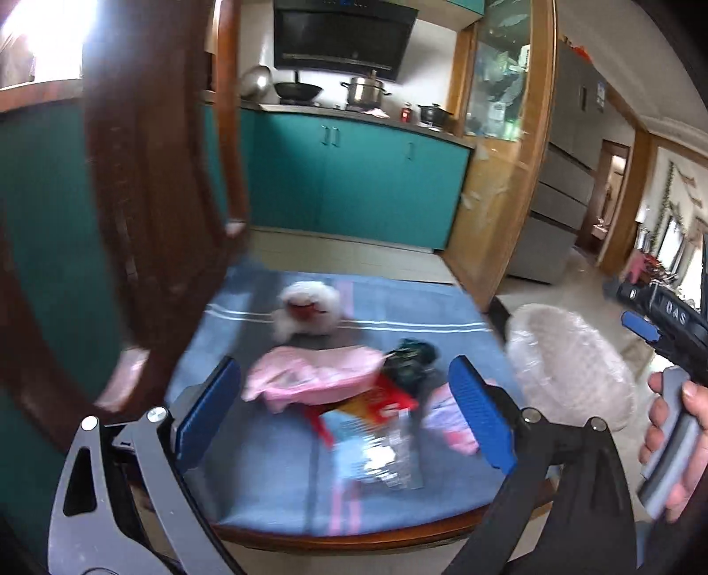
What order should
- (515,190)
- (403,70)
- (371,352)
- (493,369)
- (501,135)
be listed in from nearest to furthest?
(371,352) → (493,369) → (515,190) → (501,135) → (403,70)

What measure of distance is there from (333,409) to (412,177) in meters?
1.52

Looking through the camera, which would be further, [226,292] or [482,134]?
[482,134]

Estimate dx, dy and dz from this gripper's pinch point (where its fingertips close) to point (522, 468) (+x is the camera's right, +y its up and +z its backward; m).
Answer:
(0.046, -0.012, 0.085)

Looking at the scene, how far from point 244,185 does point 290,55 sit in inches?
68.56

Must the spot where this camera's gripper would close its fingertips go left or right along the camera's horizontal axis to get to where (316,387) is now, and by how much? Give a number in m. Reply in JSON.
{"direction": "left", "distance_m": 0.021}

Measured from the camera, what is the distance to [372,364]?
0.23 meters

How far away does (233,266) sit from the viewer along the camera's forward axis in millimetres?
392

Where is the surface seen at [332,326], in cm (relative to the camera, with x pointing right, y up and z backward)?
(-1.4, -5.2, -33.8)

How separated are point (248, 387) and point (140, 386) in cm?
8.9

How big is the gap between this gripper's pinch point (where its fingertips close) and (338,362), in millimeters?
112

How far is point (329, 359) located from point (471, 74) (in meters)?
2.09

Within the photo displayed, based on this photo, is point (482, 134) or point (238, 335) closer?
point (238, 335)

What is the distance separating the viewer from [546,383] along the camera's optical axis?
0.24 metres

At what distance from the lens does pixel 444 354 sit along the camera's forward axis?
13.39 inches

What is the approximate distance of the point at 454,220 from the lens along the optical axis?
163.0 cm

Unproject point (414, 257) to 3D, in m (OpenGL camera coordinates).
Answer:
(0.450, 0.168, -1.664)

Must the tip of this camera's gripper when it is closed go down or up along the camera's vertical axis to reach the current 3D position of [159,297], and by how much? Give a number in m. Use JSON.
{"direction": "up", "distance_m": 0.025}

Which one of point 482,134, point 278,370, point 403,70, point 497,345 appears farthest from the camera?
point 403,70

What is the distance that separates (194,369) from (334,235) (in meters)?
1.47

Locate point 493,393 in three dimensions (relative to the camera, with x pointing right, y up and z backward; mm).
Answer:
(53, -38, -79)

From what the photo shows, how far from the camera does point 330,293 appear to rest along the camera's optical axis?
344 mm

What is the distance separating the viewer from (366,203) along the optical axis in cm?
156.5

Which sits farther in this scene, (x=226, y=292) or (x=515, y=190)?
(x=515, y=190)

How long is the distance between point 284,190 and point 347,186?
0.37 meters

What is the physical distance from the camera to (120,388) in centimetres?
13.1

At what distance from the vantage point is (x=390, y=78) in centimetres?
150.4
